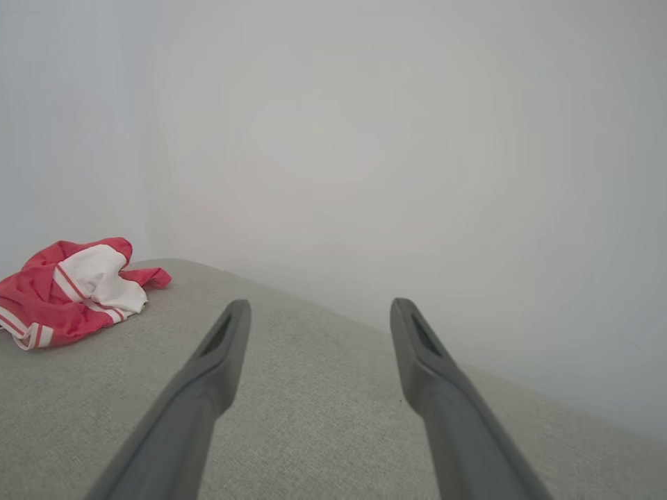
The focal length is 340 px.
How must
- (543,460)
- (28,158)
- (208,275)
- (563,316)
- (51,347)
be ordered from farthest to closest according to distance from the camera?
(28,158) → (208,275) → (563,316) → (51,347) → (543,460)

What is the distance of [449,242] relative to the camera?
49.0cm

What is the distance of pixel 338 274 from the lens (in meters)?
0.599

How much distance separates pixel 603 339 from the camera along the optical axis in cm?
43.1

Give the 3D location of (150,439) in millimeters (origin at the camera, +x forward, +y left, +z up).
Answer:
(66, 36, -38)

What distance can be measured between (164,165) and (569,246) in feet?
2.579

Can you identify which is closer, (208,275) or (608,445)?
(608,445)

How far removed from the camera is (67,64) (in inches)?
28.20

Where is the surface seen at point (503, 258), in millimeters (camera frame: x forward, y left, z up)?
(461, -219, -12)

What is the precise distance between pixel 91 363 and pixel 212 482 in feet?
0.633

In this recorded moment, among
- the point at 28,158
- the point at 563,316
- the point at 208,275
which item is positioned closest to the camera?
the point at 563,316

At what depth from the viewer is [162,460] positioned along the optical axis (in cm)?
6.3

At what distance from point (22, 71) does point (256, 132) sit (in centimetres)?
54.0

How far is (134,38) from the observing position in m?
0.708

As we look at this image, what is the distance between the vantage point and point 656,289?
15.39 inches

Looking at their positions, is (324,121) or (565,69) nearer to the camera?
(565,69)

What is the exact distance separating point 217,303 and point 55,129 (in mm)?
653

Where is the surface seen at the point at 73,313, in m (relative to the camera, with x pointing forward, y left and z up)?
(0.364, 0.291, -0.071)

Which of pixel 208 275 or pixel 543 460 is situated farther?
pixel 208 275

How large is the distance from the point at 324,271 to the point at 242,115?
1.047 feet

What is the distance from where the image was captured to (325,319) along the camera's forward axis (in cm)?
44.0

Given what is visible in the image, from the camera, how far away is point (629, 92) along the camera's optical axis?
0.356 m
